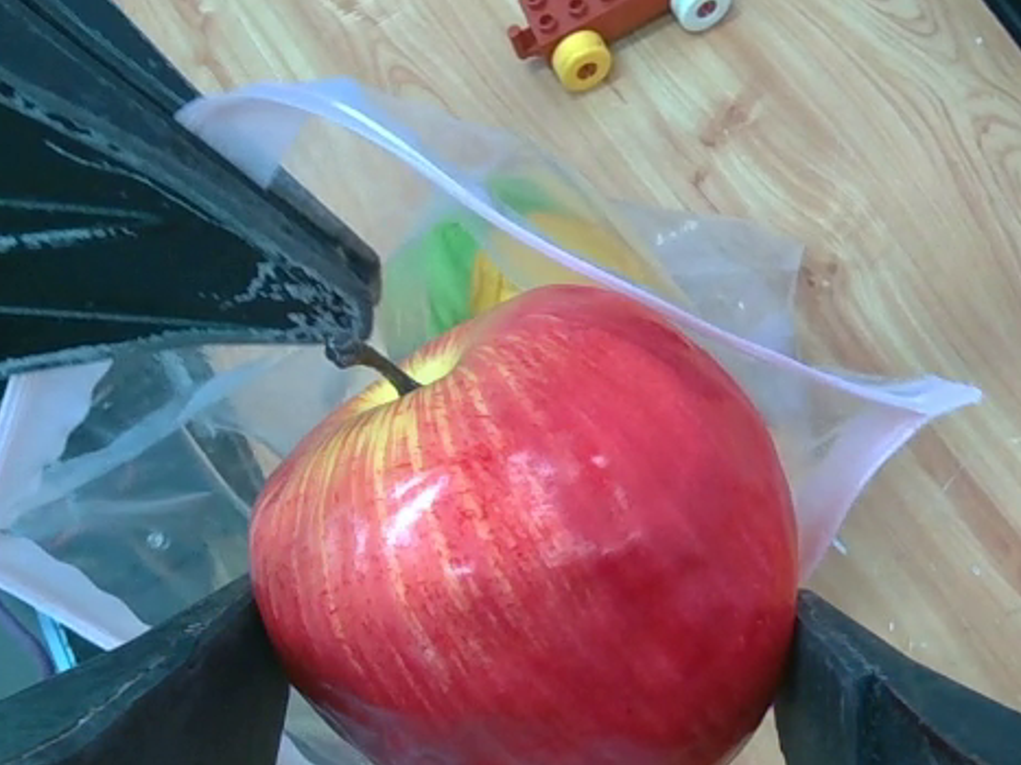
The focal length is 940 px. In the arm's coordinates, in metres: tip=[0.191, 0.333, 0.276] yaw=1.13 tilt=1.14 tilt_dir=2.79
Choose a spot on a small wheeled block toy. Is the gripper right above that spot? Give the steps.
Small wheeled block toy: pixel (608, 9)
Going straight down, the gripper lands at: (532, 601)
Error right in the image ≈ -0.024 m (as if seen from straight overhead; perspective puts the point's pixel right of the landing spot)
Error up in the image ≈ 0.313 m
Image right, in the arm's axes = (cos(yaw), sin(yaw)) = (cos(1.13), sin(1.13)) = (0.427, 0.904)
Image up, in the arm's axes = (-sin(yaw), cos(yaw)) = (-0.904, 0.427)
Move = error right × image right + error up × image up = -0.024 × (0.427, 0.904) + 0.313 × (-0.904, 0.427) = (-0.293, 0.112) m
Goal = tip + move = (0.191, 0.333) + (-0.293, 0.112) = (-0.102, 0.445) m
Length of the move = √((-0.293)² + 0.112²) = 0.314 m
Lined up (within 0.02 m)? 0.314 ≥ 0.02, so no
